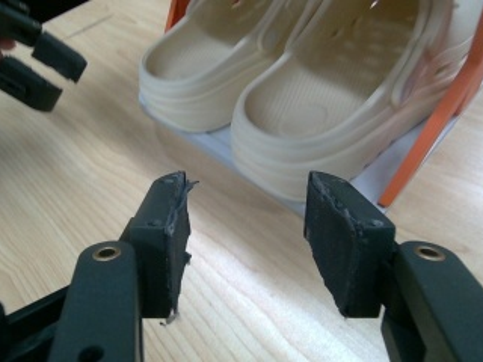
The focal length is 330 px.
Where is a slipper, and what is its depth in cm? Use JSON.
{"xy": [358, 79], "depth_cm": 24.2}
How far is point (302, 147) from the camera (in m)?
0.184
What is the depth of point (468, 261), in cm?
19.4
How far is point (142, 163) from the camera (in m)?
0.276
